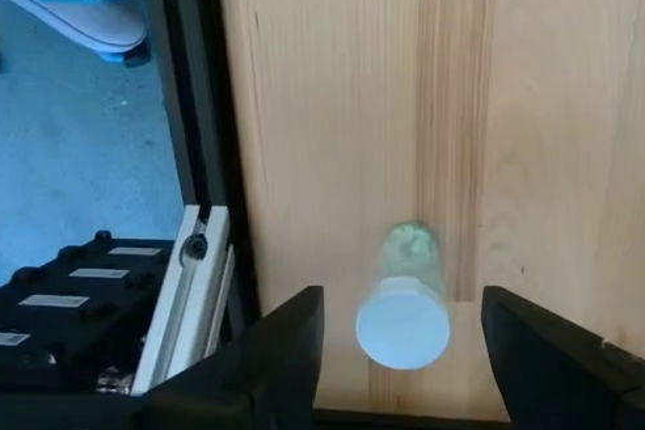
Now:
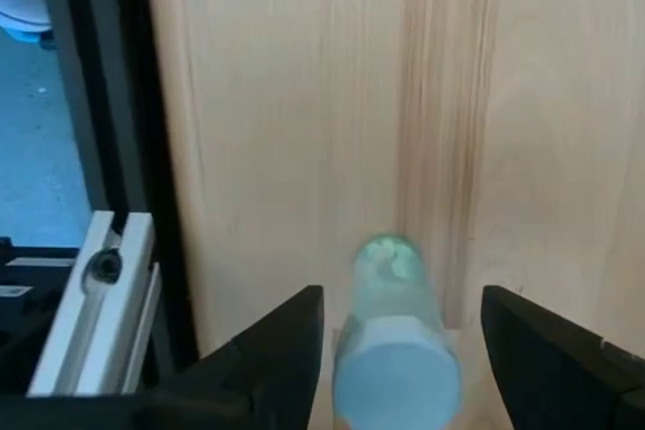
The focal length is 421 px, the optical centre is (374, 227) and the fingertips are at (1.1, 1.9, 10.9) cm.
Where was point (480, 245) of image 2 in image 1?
[486, 231]
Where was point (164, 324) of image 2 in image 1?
[237, 294]
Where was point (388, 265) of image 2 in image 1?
[408, 248]
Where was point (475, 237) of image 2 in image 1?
[482, 224]
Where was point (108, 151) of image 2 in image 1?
[196, 158]
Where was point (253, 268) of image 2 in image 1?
[303, 249]
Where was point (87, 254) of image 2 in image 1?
[182, 238]
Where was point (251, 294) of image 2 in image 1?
[301, 270]
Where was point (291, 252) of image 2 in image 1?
[332, 236]
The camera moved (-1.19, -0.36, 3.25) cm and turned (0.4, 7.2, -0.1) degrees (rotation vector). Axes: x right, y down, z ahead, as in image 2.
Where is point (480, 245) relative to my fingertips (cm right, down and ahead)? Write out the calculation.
Match in image 1: (486, 231)
Lens distortion: small
Corrected for the turn = (486, 231) rotated by (-0.4, -7.2, 0.1) degrees = (431, 234)
Shift in x = 431 - 480 = -49 px
Pixels from centre = 431 - 374 = 57 px
Depth = (focal length × move right - pixels from centre × move ahead) / shift = (421 × (-1.19) - 57 × 3.25) / (-49) = (-500.99 - 185.25) / (-49) = -686.24 / (-49) = 14.0 cm
Right of the camera = (x - centre x) × depth / focal length = (480 - 374) × 14.0 / 421 = 3.5 cm
Down from the camera = (y - centre y) × depth / focal length = (245 - 227) × 14.0 / 421 = 0.6 cm
Offset = (right, down, depth) - fingertips = (3.5, 0.6, 14.0) - (1.1, 1.9, 10.9) = (2.4, -1.3, 3.1) cm
Between the fingers? no
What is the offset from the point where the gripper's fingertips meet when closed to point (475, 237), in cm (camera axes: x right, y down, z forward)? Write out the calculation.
Match in image 1: (482, 224)
Lens distortion: small
Corrected for the turn = (482, 224) rotated by (-0.4, -7.2, 0.1) degrees = (427, 227)
Shift in x = 427 - 475 = -48 px
Pixels from centre = 427 - 374 = 53 px
Depth = (focal length × move right - pixels from centre × move ahead) / shift = (421 × (-1.19) - 53 × 3.25) / (-48) = (-500.99 - 172.25) / (-48) = -673.24 / (-48) = 14.0 cm
Right of the camera = (x - centre x) × depth / focal length = (475 - 374) × 14.0 / 421 = 3.4 cm
Down from the camera = (y - centre y) × depth / focal length = (237 - 227) × 14.0 / 421 = 0.3 cm
Offset = (right, down, depth) - fingertips = (3.4, 0.3, 14.0) - (1.1, 1.9, 10.9) = (2.3, -1.6, 3.1) cm
Between the fingers? no
